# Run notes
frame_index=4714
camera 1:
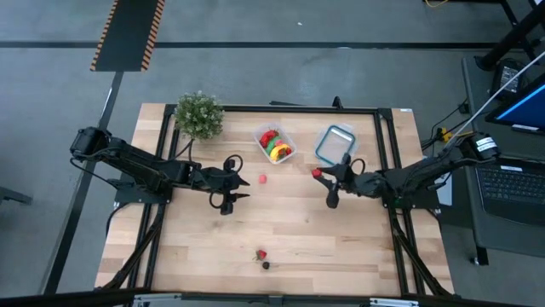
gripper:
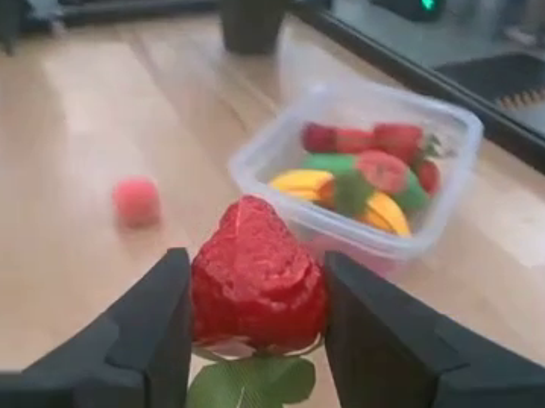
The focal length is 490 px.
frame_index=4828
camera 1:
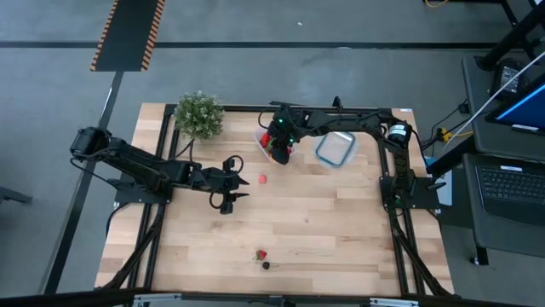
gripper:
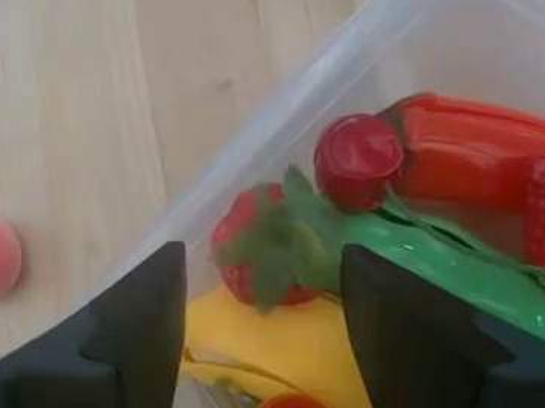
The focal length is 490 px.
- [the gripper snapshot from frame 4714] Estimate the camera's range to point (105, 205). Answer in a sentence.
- Point (105, 205) is at a depth of 32.9 centimeters.
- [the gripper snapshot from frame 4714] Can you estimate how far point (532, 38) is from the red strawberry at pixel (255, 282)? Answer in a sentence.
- The vector from the red strawberry at pixel (255, 282) to point (532, 38) has a length of 365.6 centimeters.
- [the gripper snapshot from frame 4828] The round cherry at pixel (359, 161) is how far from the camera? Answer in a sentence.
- The z-distance from the camera to the round cherry at pixel (359, 161) is 13.3 centimeters.
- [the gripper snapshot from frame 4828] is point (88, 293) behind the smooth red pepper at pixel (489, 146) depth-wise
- yes
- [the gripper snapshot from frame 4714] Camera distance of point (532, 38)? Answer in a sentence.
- Looking through the camera, point (532, 38) is about 321.2 centimeters away.
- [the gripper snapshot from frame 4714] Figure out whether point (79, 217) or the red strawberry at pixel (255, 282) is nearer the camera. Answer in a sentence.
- Measured from the camera, the closer of the red strawberry at pixel (255, 282) and point (79, 217) is the red strawberry at pixel (255, 282).
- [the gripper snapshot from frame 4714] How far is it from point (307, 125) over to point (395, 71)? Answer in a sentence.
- As the crow flies, point (307, 125) to point (395, 71) is 22.0 centimeters.
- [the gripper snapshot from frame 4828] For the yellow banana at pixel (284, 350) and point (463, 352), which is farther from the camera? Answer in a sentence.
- Between point (463, 352) and the yellow banana at pixel (284, 350), the one that lies farther from the camera is the yellow banana at pixel (284, 350).
